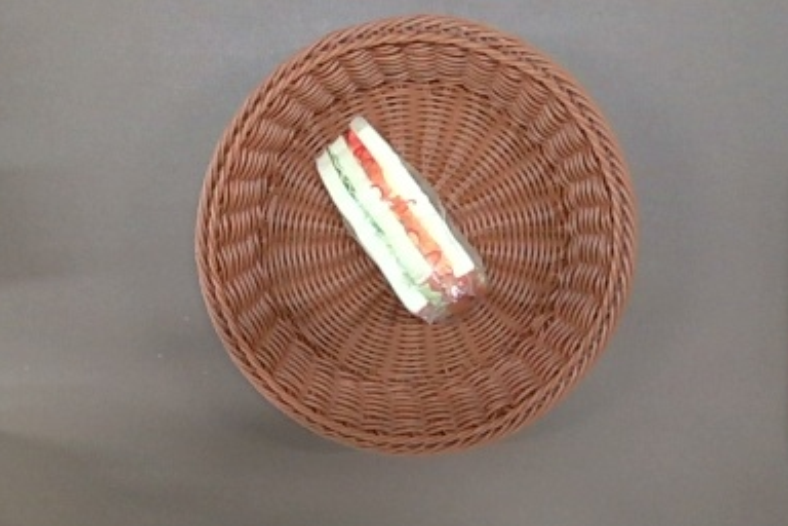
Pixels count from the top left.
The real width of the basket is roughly 29.0 cm.
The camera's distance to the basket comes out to 55.9 cm.
